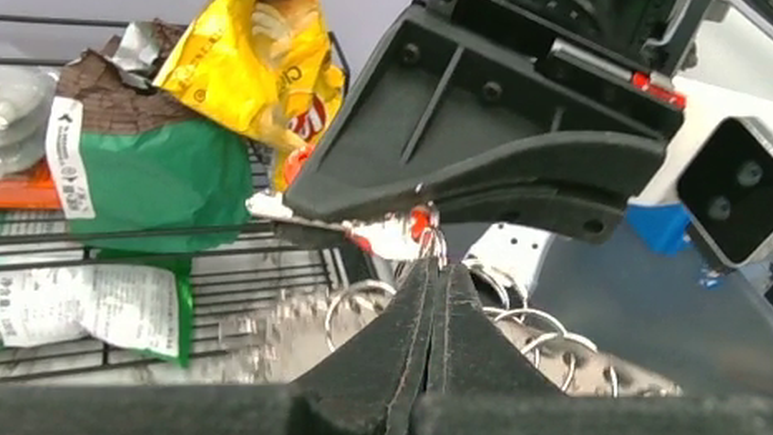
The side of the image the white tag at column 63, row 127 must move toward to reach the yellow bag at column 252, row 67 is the right.
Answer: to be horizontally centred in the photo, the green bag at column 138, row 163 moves right.
